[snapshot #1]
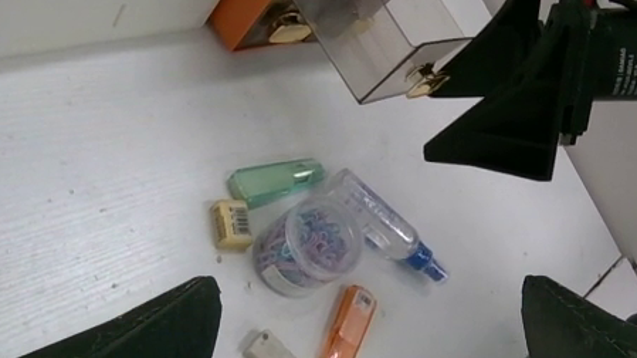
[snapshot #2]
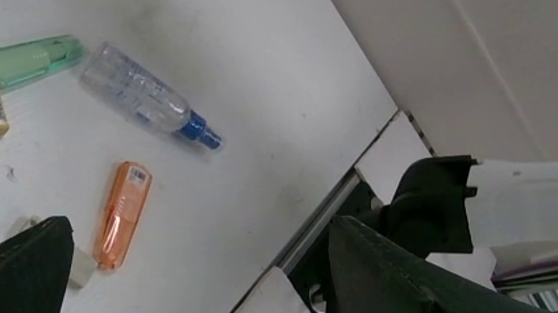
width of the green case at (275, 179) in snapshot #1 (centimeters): 2.7
